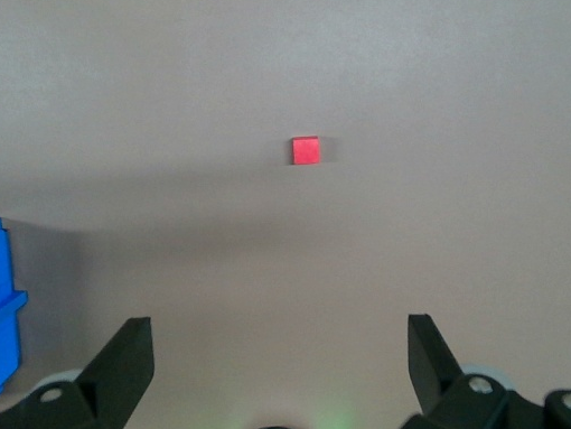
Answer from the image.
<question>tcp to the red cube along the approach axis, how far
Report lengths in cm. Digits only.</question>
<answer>44.0</answer>
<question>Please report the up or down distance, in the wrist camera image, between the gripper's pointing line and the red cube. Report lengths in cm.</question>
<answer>up: 3.4</answer>
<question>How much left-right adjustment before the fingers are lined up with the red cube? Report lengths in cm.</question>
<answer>right: 0.9</answer>
